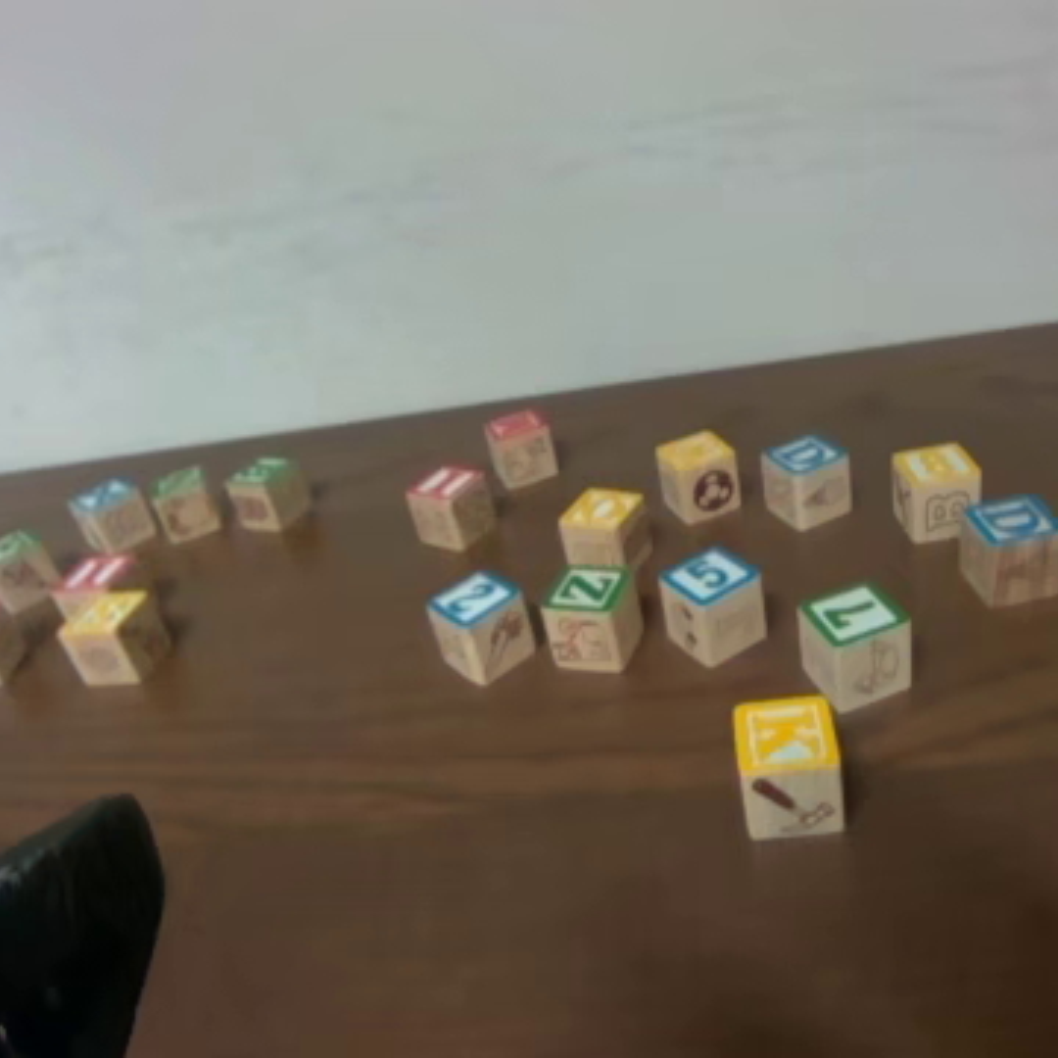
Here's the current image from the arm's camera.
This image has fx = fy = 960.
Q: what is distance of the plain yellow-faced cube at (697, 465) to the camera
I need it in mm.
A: 453 mm
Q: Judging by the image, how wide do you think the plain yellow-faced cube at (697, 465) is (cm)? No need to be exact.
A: 4 cm
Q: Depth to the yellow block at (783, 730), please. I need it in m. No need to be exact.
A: 0.30 m
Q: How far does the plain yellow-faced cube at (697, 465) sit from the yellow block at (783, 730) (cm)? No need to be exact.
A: 18 cm
